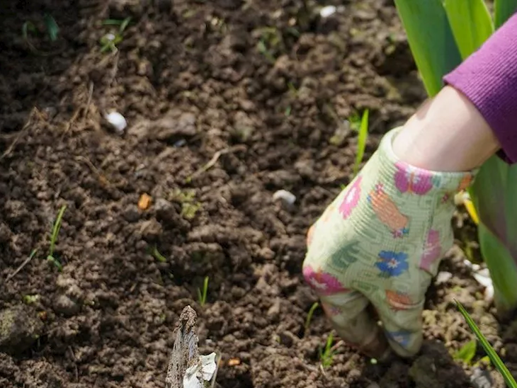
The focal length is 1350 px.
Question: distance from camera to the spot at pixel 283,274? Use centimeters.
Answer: approx. 85.3 cm

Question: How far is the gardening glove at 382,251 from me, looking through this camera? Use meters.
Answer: approx. 0.761 m

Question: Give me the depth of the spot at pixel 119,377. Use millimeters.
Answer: approx. 779 mm

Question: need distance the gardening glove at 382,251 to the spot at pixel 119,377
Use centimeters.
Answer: approx. 17.0 cm

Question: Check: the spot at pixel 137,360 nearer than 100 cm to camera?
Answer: yes

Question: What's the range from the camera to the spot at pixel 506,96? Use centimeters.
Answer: approx. 72.6 cm

